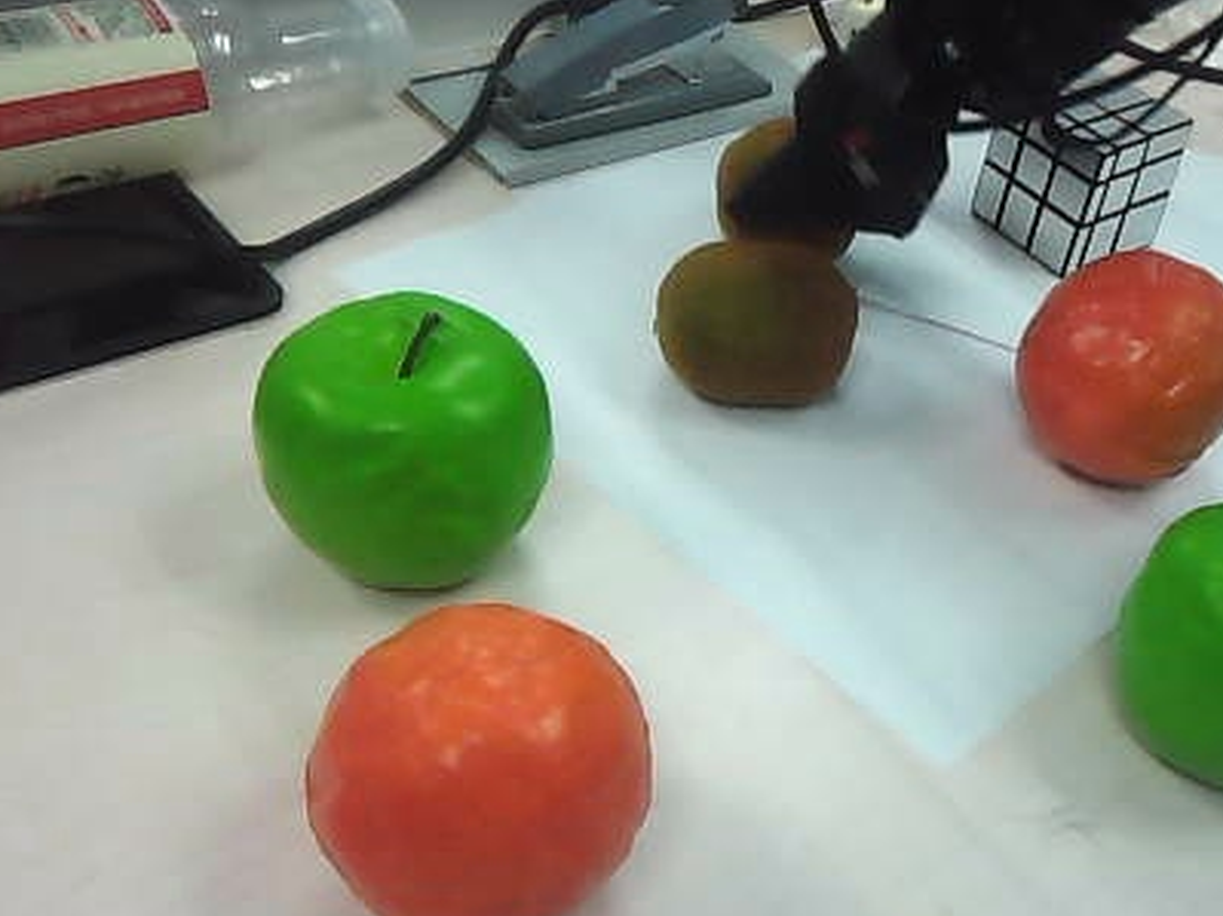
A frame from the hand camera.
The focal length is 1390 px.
Q: To grasp the kiwi at x=752, y=314, what opening width is needed?
A: 6.9 centimeters
Q: The green apple at x=400, y=412: how wide?
A: 7.8 centimeters
Q: Kindly provide the distance between the kiwi at x=752, y=314 and the green apple at x=400, y=412.
A: 14.1 centimeters
Q: Find the depth of the kiwi at x=752, y=314.
A: 46.4 centimeters
